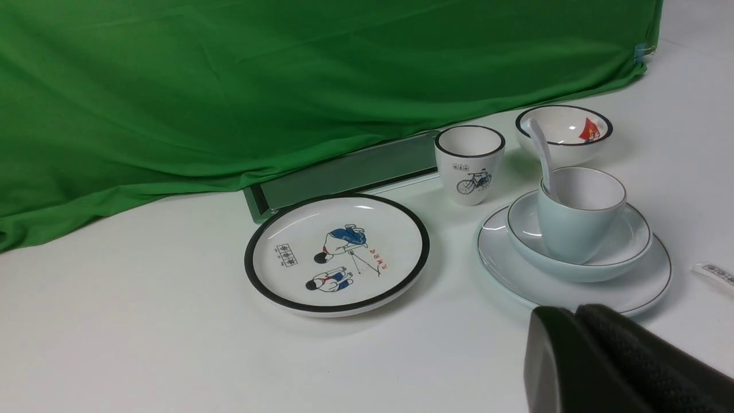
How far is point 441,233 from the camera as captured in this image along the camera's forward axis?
0.570 meters

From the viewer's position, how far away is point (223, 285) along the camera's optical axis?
52.4 centimetres

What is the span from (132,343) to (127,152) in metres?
0.265

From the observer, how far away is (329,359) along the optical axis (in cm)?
43.9

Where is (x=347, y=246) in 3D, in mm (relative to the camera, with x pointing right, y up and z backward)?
(-23, -36, -550)

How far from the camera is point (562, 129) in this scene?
672mm

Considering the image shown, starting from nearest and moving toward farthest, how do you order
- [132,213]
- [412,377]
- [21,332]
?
[412,377] < [21,332] < [132,213]

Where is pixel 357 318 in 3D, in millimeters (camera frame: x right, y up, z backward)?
(-11, -97, -475)

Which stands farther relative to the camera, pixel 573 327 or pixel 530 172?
pixel 530 172

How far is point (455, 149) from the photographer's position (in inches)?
23.38

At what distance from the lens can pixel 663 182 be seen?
0.623 m

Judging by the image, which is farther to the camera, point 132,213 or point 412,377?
point 132,213

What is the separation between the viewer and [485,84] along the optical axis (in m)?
0.772

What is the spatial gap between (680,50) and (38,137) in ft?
3.445

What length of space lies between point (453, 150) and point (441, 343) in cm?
23.8

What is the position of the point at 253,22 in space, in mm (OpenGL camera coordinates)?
(-135, 222, -606)

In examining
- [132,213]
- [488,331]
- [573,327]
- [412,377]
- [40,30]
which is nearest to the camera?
[573,327]

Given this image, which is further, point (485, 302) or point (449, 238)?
point (449, 238)

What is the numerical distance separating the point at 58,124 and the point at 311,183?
295 mm

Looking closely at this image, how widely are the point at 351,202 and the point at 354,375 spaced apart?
22.5 cm

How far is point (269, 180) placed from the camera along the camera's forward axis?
677 millimetres

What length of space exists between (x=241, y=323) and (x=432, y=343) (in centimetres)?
17.6

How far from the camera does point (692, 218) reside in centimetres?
56.3
